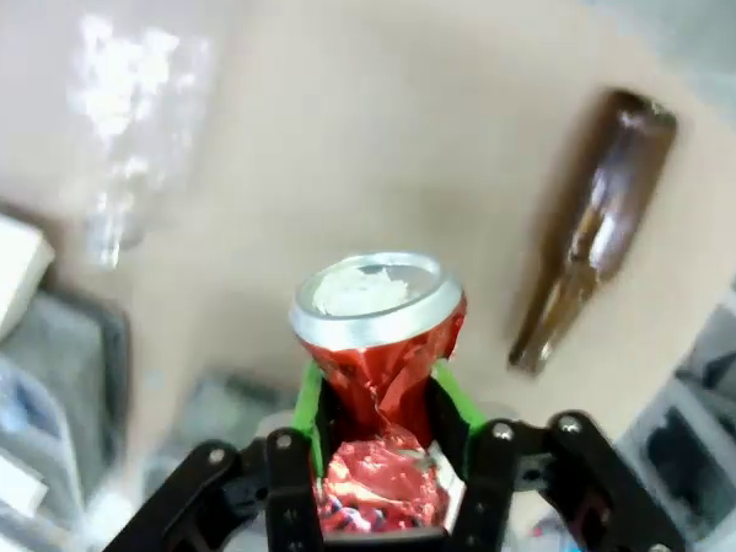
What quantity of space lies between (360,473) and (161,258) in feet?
0.715

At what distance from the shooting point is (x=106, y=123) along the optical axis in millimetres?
239

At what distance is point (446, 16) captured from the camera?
0.207 metres

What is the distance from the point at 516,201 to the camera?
0.242 metres

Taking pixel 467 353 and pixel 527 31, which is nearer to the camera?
pixel 527 31

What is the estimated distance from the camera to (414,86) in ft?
0.743

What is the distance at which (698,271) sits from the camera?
0.237 metres

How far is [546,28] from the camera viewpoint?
0.658ft

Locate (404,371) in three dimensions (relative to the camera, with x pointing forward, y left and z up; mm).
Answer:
(126, -11, -27)

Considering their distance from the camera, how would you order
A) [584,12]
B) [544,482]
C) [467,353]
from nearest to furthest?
[544,482]
[584,12]
[467,353]

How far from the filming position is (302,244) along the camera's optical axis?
27.1cm

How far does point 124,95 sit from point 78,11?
0.076 meters

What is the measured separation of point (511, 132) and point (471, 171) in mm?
32

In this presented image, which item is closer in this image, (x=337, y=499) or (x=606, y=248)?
(x=337, y=499)

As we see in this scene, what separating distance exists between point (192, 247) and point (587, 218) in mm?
241

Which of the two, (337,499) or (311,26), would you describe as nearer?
(337,499)

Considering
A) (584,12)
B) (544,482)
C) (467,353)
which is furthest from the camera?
(467,353)

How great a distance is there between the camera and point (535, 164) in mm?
231

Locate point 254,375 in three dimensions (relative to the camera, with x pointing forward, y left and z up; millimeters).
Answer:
(304, 79, -70)

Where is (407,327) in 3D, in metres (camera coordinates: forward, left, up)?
(0.122, -0.011, -0.014)

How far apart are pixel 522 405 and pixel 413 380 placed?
20.0cm

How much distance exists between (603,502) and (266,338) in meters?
0.246

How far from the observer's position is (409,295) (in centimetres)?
13.1
